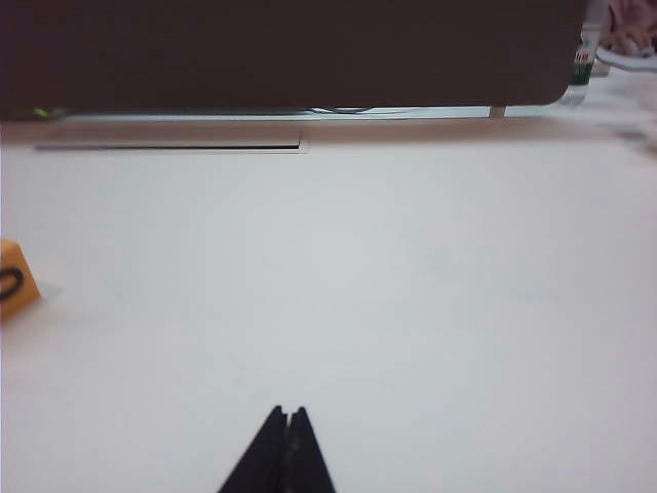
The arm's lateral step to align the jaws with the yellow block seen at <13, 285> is 23.5cm to the left.
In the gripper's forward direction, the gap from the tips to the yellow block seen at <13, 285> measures 21.6cm.
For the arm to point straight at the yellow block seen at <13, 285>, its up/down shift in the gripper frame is 12.7cm down.
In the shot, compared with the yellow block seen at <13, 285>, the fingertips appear lower.
